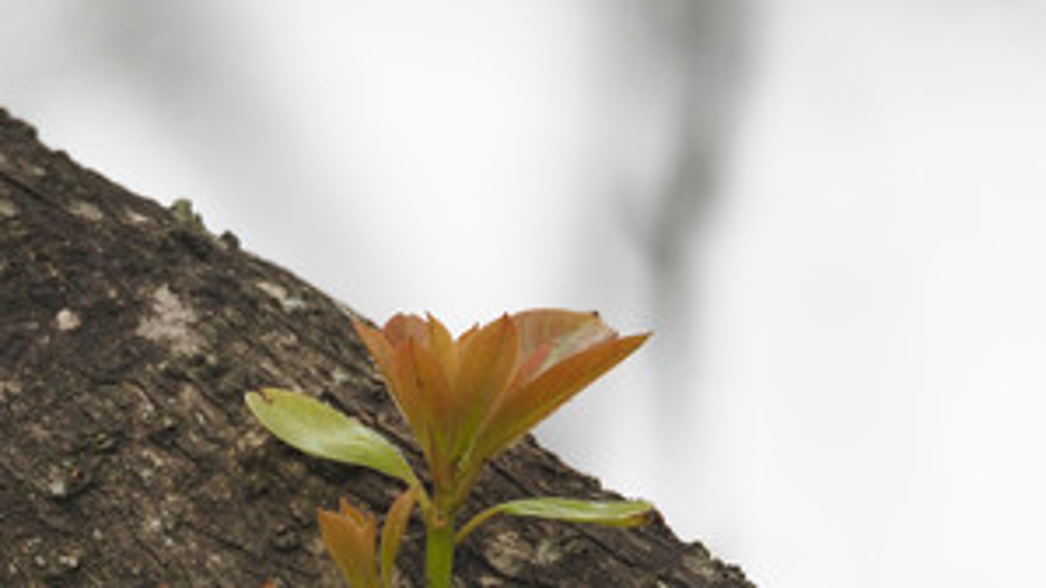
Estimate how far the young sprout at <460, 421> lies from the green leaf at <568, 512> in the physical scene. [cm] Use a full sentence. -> The distance of the green leaf at <568, 512> from the young sprout at <460, 421> is about 2.0 centimetres.
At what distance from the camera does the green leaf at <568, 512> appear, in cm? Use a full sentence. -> The distance from the camera to the green leaf at <568, 512> comes out to 38.0 centimetres.
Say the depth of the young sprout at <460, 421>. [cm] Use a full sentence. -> The distance between the lens and the young sprout at <460, 421> is 37.2 centimetres.
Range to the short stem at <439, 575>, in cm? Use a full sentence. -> In this image, the depth of the short stem at <439, 575> is roughly 38.0 centimetres.
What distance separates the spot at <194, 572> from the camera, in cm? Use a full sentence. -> Looking through the camera, the spot at <194, 572> is about 39.0 centimetres away.
